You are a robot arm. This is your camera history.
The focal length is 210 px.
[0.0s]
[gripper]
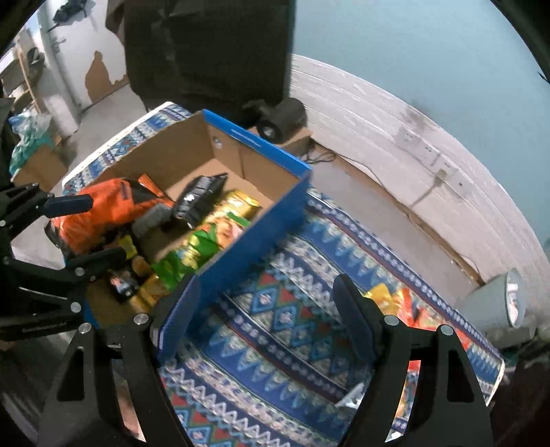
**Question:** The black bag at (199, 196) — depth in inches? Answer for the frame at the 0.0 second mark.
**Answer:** 11.5 inches

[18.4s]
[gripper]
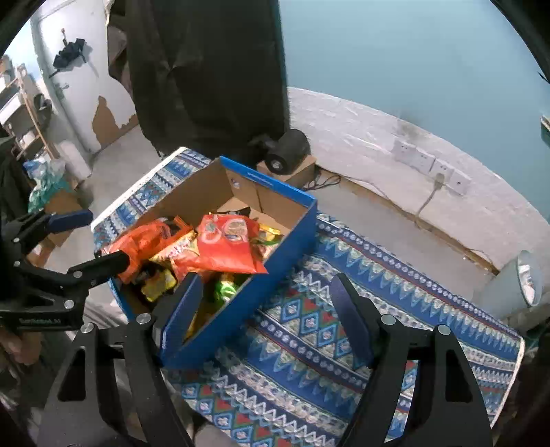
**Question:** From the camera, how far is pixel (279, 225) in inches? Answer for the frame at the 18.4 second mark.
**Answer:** 16.2 inches

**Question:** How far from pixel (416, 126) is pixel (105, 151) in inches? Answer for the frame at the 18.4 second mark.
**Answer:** 101.1 inches

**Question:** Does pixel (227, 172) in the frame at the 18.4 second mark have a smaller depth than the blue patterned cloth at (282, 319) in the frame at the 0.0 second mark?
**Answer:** No

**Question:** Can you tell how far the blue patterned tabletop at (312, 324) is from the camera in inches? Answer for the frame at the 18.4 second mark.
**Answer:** 11.3 inches

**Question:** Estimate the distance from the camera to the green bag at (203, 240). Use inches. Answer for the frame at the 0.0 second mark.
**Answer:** 8.5 inches

